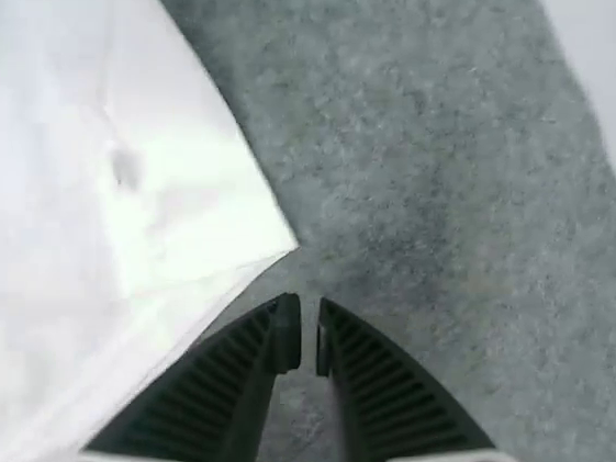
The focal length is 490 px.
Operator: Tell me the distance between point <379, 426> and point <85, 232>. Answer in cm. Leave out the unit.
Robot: 14.7
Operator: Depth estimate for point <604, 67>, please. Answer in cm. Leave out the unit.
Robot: 27.3
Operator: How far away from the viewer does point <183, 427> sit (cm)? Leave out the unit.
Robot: 8.6
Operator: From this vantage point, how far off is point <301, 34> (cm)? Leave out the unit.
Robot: 21.5
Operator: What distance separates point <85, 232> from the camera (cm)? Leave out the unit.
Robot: 19.1
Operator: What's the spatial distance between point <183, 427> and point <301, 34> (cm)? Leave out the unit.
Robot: 17.6
